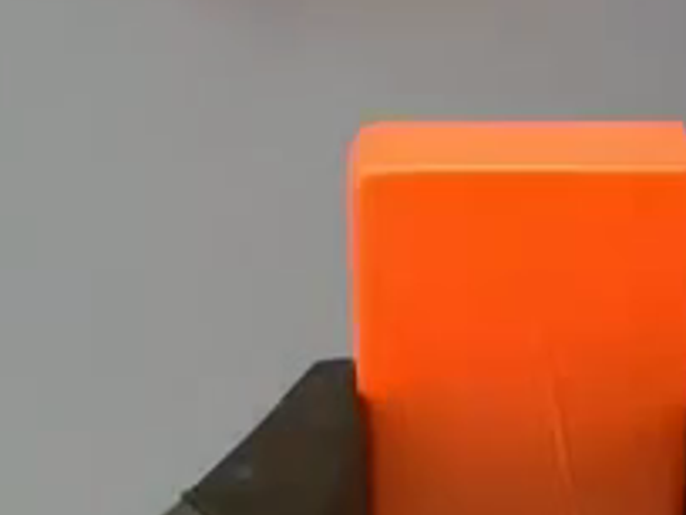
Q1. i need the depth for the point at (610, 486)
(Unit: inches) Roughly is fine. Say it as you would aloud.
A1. Four inches.

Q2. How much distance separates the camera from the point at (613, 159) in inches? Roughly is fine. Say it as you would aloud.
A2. Four inches.

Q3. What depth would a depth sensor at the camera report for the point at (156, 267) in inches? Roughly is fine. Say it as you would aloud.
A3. Twelve inches.

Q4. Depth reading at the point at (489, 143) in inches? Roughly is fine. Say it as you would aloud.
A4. Four inches.

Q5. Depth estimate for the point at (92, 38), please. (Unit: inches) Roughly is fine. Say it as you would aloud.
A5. Thirteen inches.

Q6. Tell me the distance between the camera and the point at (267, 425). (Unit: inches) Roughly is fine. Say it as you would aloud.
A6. Four inches.

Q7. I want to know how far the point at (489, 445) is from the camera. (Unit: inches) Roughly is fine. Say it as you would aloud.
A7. Four inches.

